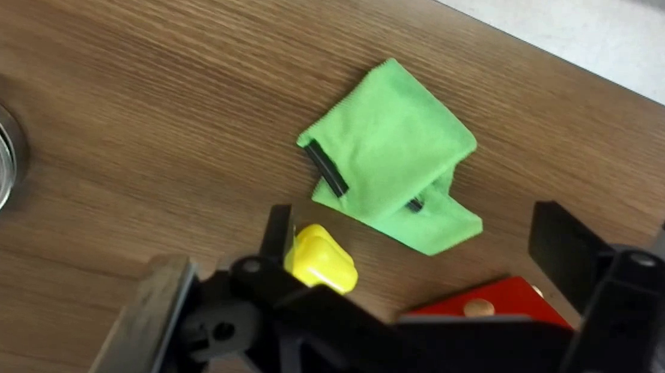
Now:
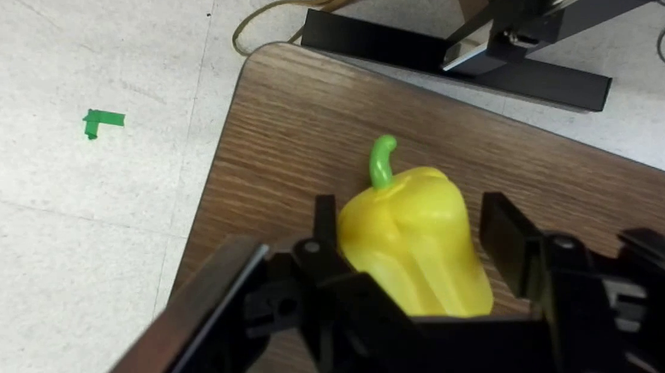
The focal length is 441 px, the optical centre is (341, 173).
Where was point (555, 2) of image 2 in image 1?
out of view
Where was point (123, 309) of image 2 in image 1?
hidden
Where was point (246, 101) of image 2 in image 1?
out of view
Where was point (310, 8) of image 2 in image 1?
out of view
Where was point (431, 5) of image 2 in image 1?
out of view
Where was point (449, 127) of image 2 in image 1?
out of view
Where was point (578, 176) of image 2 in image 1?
out of view
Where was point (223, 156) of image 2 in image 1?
out of view
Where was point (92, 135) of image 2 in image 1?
out of view
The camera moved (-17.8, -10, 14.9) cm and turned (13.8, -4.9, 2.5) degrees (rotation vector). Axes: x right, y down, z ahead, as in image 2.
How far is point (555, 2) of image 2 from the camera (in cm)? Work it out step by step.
Match in image 1: out of view, so can't triangulate
Depth by eye ≈ 20.3 cm
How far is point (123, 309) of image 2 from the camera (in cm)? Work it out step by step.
Match in image 1: hidden, so can't triangulate
Depth by eye ≈ 86.5 cm
